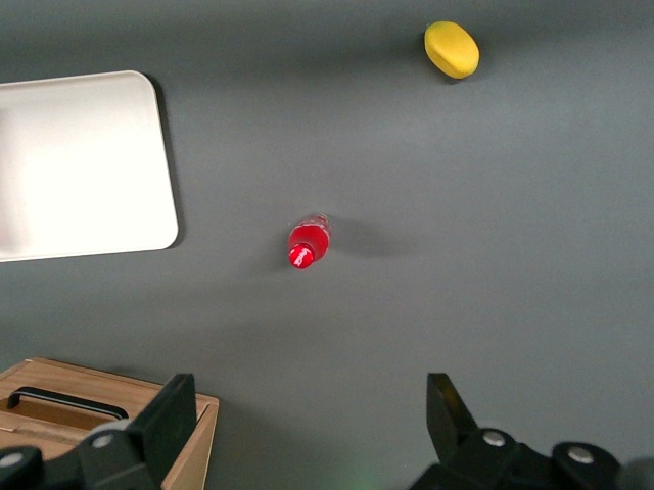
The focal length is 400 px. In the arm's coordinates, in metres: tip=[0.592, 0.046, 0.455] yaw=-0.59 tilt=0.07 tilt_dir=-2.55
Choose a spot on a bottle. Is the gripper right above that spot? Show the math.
Bottle: pixel (308, 242)
Where the gripper would land: (334, 222)
Error right in the image ≈ -0.028 m
Error up in the image ≈ -0.002 m
Image right, in the arm's axes = (cos(yaw), sin(yaw)) = (cos(-0.59), sin(-0.59)) = (0.831, -0.556)
Image up, in the arm's axes = (-sin(yaw), cos(yaw)) = (0.556, 0.831)
Move = error right · image right + error up · image up = -0.028 · (0.831, -0.556) + (-0.002) · (0.556, 0.831) = (-0.024, 0.014) m
New position = tip + move = (0.592, 0.046) + (-0.024, 0.014) = (0.568, 0.060) m
Distance to move = √((-0.024)² + 0.014²) = 0.028 m
Lined up (within 0.02 m)? 0.028 ≥ 0.02, so no
